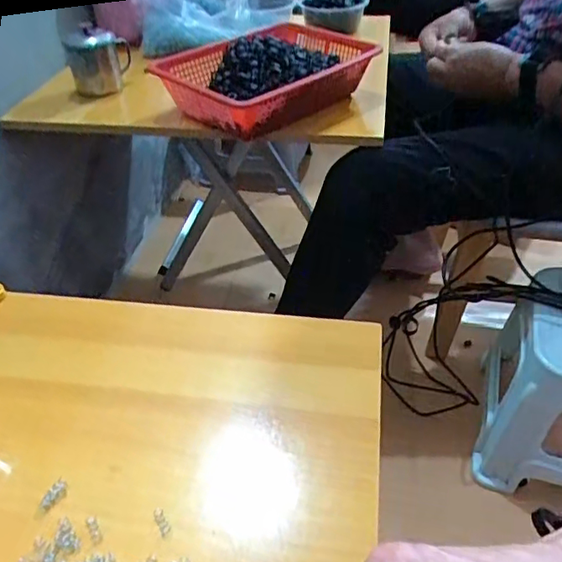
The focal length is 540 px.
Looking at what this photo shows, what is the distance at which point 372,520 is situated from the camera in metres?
0.352

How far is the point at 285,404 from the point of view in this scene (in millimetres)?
428

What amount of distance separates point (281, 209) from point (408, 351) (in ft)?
1.986

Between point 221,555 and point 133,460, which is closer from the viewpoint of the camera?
point 221,555

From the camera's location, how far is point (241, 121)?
29.68 inches

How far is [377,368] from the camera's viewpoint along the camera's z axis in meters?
0.443

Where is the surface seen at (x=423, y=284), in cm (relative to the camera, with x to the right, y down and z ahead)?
(32.9, 0.9, 125.8)

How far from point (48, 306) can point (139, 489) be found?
0.231 meters

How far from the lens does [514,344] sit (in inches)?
40.71

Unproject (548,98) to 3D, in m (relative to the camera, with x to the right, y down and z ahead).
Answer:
(0.345, -0.236, 0.702)

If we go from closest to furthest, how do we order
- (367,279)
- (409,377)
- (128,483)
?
(128,483)
(409,377)
(367,279)

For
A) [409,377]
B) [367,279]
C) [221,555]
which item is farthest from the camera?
[367,279]

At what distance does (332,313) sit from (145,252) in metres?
0.508

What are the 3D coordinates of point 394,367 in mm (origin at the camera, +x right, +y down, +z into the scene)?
(222, 169, 1060)

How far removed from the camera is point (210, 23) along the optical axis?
108.2 cm

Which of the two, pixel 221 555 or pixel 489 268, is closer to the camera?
pixel 221 555

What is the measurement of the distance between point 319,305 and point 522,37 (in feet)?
2.324

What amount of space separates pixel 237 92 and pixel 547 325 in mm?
580

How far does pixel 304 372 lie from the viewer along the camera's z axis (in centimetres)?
45.2

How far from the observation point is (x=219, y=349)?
1.544ft

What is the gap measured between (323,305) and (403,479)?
49.5 centimetres

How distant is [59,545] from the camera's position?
346 millimetres

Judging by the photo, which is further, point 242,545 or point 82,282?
point 82,282
